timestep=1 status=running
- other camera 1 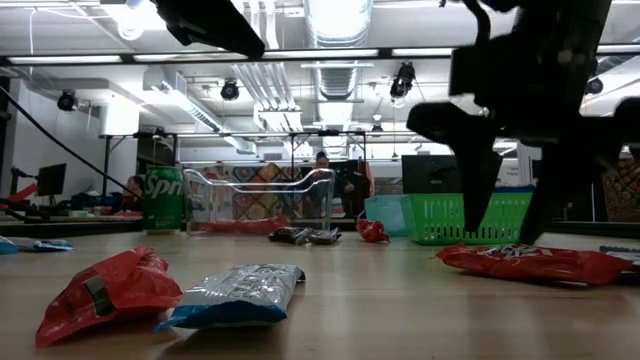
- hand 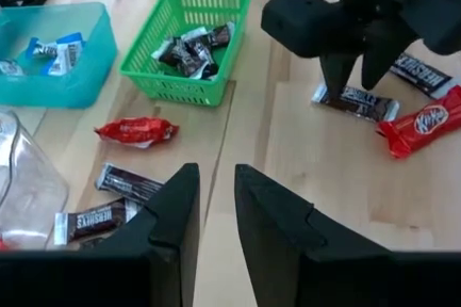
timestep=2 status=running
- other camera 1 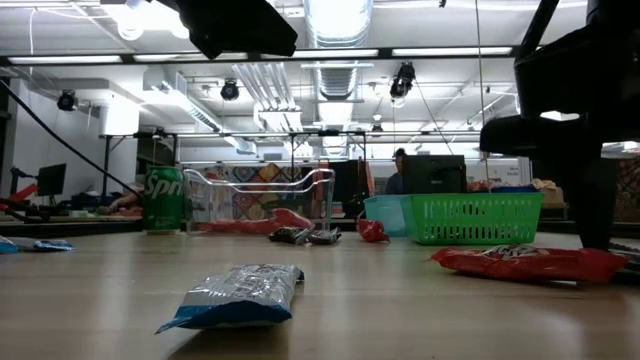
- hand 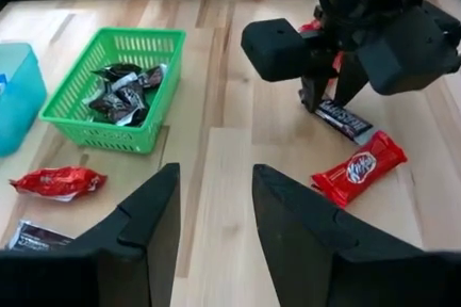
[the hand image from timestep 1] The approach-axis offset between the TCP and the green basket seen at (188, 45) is 12.5 inches.
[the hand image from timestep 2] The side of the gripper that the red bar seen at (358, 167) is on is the right.
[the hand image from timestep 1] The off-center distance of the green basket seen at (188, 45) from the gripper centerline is 0.3 inches to the left.
